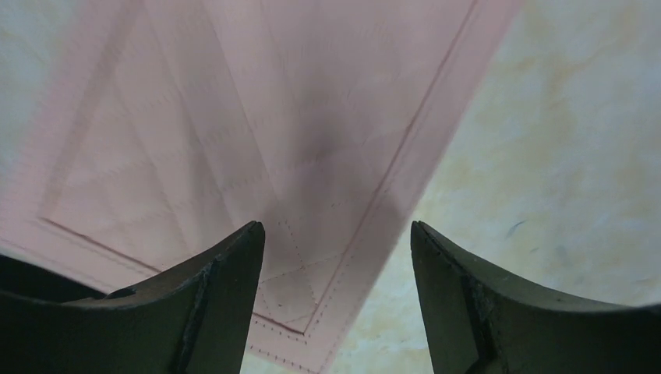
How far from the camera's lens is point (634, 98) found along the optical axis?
28.3 centimetres

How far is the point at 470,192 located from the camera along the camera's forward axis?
0.281 m

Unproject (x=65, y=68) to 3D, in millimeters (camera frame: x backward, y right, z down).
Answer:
(-245, -200, -87)

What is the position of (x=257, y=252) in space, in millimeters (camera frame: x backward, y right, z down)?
(-140, -33, 27)

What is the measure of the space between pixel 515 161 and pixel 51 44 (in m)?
0.369

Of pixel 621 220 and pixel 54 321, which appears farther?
pixel 621 220

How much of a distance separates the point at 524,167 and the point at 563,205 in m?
0.050

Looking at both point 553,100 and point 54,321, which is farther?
point 553,100

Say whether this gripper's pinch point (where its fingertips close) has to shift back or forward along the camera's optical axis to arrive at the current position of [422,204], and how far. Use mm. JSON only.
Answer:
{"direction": "forward", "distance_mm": 129}

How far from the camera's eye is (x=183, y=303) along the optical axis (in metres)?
0.073

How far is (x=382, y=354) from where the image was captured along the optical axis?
290 mm

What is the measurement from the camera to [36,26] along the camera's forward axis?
0.241 meters

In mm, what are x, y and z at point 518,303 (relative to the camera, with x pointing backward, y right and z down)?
(-64, 35, 22)

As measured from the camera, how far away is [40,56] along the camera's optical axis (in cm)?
24.3

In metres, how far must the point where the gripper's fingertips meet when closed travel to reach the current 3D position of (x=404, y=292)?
0.164

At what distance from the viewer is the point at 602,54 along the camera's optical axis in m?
0.276

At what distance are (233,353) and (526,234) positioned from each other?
26.8cm

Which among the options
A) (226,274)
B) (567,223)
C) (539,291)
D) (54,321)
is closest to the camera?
(54,321)

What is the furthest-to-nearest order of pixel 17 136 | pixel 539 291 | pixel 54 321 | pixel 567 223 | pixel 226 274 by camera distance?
pixel 567 223, pixel 17 136, pixel 226 274, pixel 539 291, pixel 54 321

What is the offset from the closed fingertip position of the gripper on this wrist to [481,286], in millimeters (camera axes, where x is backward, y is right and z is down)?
(70, 34, 4)

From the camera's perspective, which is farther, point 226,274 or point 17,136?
point 17,136

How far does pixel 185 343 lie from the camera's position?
0.073 meters

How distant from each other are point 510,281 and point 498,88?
23.2 centimetres

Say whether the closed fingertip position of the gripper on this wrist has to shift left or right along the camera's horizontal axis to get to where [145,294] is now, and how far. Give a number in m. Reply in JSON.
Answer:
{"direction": "left", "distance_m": 0.041}

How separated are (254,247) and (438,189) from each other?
0.613ft

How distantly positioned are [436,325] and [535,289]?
4.2 cm

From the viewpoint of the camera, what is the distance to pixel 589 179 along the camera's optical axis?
288mm
